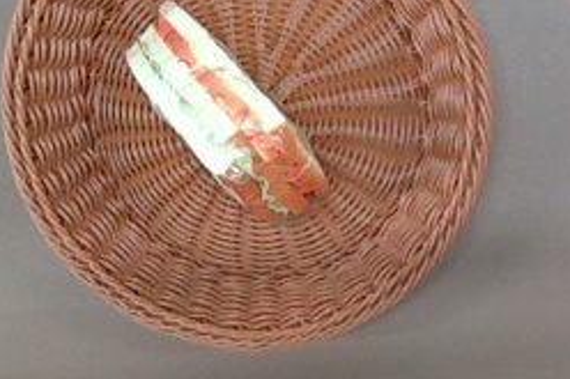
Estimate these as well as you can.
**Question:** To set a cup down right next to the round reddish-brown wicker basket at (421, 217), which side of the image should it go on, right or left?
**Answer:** right

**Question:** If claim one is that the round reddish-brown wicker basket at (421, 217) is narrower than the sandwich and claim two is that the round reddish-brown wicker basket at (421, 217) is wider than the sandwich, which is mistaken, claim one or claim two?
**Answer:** claim one

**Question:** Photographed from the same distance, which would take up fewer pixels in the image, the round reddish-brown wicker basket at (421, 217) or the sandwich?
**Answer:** the sandwich

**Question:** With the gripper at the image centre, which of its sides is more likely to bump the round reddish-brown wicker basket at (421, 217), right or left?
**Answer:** right

